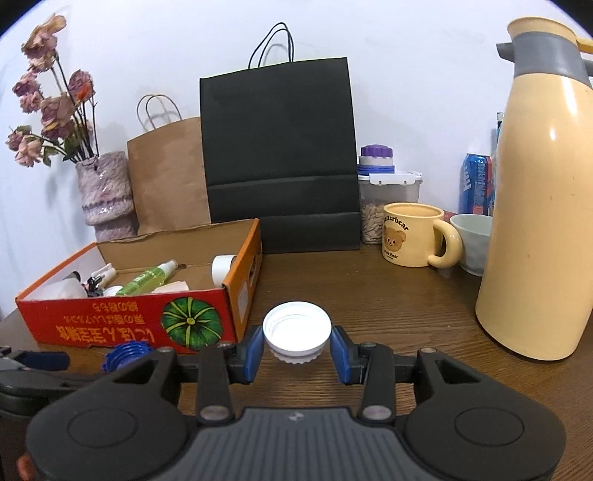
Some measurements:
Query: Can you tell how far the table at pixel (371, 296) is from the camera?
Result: It's 322 mm away.
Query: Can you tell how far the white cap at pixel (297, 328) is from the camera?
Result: It's 149 mm away.
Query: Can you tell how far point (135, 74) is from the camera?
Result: It's 448 mm away.
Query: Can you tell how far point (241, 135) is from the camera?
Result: It's 409 mm away.
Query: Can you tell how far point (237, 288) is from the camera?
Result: It's 249 mm away.
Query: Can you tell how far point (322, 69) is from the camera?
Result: It's 353 mm away.
